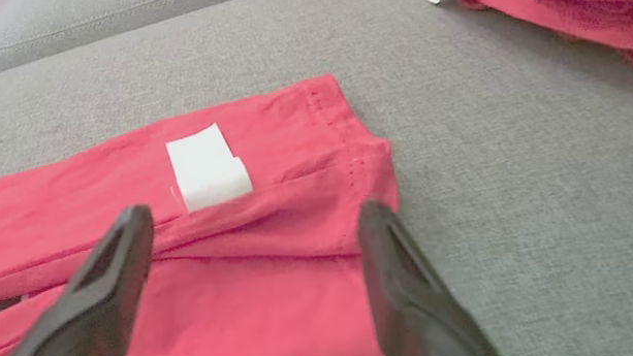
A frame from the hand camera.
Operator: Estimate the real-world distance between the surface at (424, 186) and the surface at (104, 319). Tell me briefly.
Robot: Around 155 millimeters, point to point.
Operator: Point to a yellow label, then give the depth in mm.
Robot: This photo doesn't show any yellow label.
